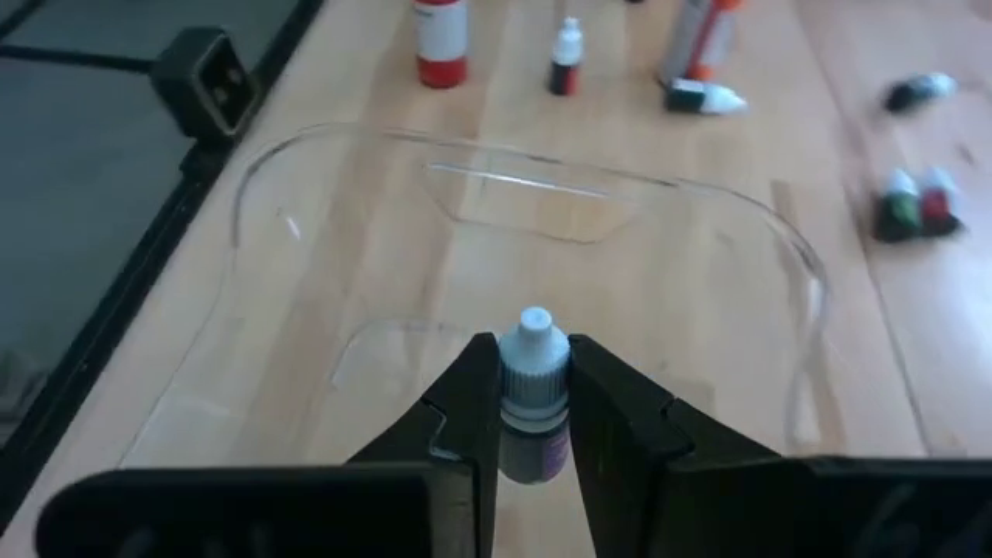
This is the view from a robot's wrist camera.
1. How far is the white cap @ (535, 351) from me, looking through this camera in inches? Round it. Write numbers in words.
four inches
2. Report the depth value at the small bottle @ (698, 98). [inches] Round it. Write numbers in words.
thirteen inches
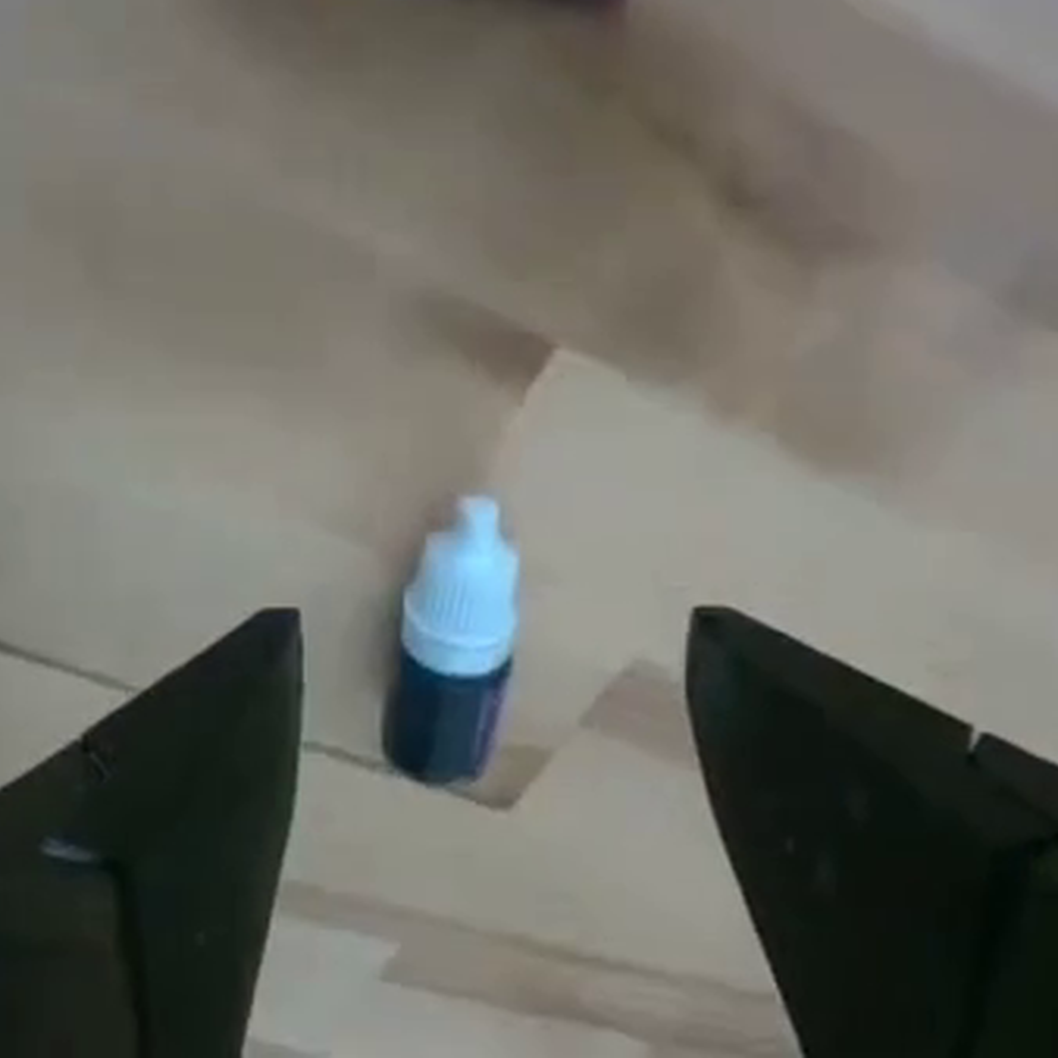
3. How far is the white cap @ (458, 633) from me, looking through this camera in inches? Round it. Write numbers in words.
six inches
